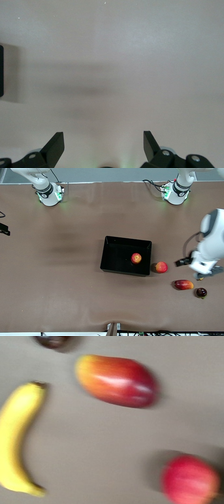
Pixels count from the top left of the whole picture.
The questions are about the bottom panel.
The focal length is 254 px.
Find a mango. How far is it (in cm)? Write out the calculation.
Position in the image: (117, 380)
Endpoints: (76, 376), (158, 387)
Size in the image = sqrt((158 - 76)^2 + (387 - 376)^2) = 83 px
Real size: about 11.8 cm
Distance from the camera = focal length * real size / size in the image = 254 * 11.8 / 83 = 36.1 cm
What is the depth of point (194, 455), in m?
0.414
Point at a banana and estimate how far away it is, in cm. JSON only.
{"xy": [11, 441], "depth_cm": 39.4}
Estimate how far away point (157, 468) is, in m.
0.423
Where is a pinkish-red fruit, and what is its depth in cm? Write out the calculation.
Position in the image: (191, 481)
Endpoints: (170, 500), (207, 464)
Size in the image = sqrt((207 - 170)^2 + (500 - 464)^2) = 52 px
Real size: about 7.5 cm
Distance from the camera = focal length * real size / size in the image = 254 * 7.5 / 52 = 36.6 cm
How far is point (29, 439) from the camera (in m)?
0.424
